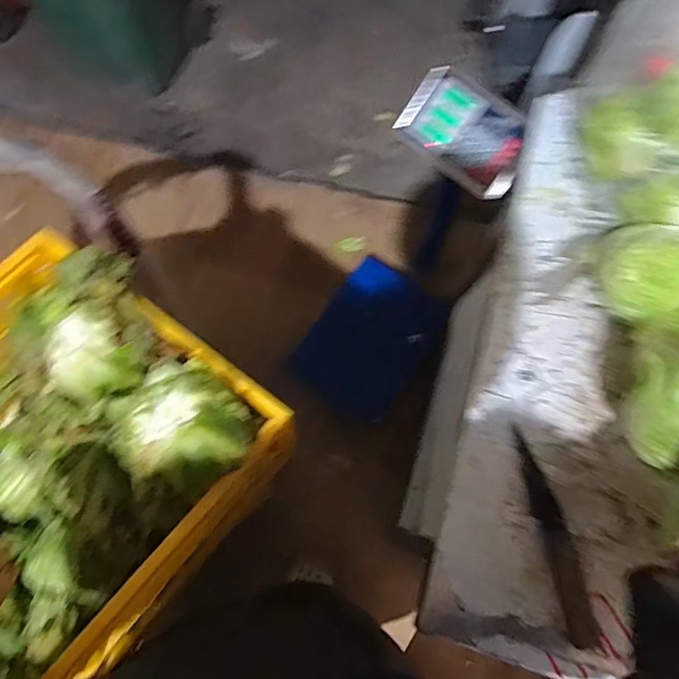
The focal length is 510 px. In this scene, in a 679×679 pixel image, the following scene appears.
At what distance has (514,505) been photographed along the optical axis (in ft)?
1.829

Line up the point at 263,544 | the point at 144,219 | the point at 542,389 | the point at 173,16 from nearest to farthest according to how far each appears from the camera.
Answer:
the point at 542,389 < the point at 263,544 < the point at 144,219 < the point at 173,16

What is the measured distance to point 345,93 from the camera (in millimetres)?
2193

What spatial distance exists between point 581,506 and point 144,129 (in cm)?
185.7

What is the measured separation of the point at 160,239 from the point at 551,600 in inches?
50.36

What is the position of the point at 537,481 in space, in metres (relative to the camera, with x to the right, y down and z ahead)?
(0.220, 0.158, 0.566)

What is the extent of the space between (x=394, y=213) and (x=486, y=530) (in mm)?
1070

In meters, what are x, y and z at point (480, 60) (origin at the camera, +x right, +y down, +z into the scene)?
(0.579, -1.150, 2.098)

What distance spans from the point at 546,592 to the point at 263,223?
1.188 metres

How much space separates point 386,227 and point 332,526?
803 millimetres

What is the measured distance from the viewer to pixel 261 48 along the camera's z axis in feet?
6.998

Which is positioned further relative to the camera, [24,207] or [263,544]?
[24,207]

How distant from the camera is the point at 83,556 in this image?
671mm

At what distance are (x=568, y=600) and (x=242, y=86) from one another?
2.158 m

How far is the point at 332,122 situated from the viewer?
2.126 m

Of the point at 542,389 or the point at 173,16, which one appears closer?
the point at 542,389

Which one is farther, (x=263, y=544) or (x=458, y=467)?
(x=263, y=544)

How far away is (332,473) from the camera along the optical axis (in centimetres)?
118.4

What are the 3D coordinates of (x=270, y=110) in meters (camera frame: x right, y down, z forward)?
(-0.285, -0.941, 2.091)

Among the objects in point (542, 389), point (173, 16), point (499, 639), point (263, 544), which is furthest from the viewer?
point (173, 16)

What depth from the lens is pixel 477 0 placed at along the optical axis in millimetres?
2003

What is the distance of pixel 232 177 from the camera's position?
1.519 m

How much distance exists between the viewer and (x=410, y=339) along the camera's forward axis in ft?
4.019
